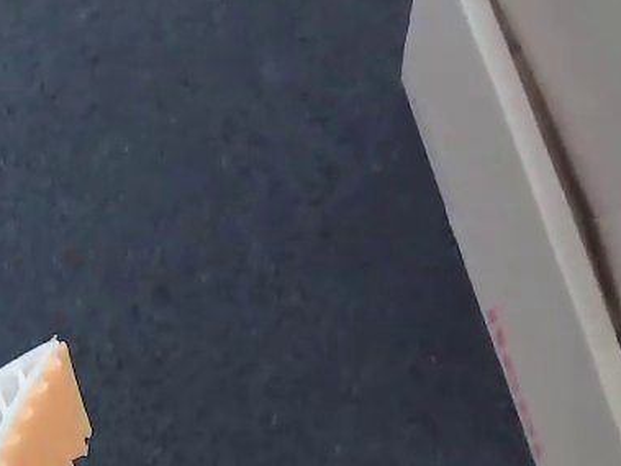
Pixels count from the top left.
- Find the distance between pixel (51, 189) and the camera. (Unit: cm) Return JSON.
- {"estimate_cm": 27}
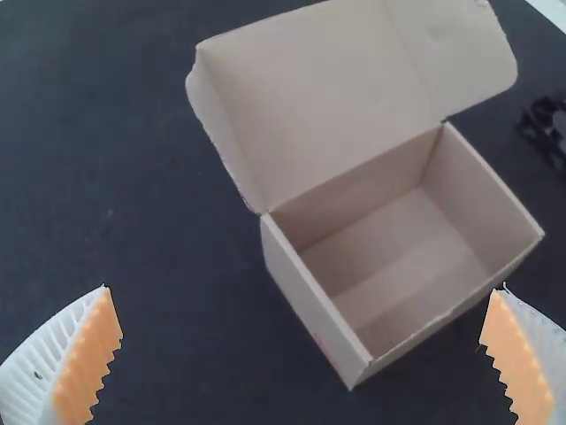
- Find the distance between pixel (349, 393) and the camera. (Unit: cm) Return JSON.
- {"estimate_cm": 36}
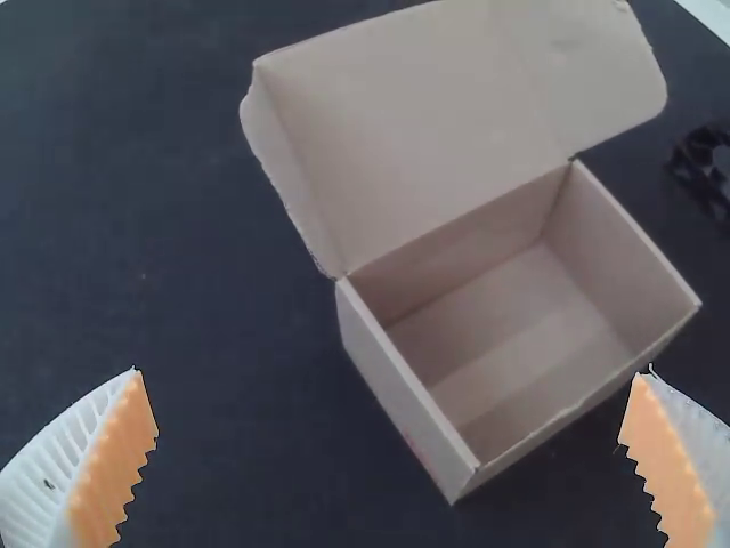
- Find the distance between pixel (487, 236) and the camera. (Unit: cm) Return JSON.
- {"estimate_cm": 40}
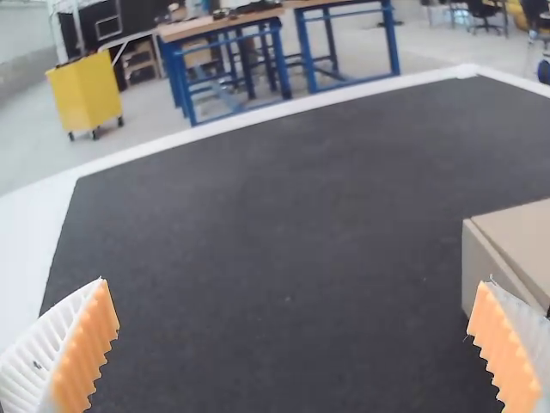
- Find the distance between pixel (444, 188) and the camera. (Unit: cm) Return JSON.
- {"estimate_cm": 59}
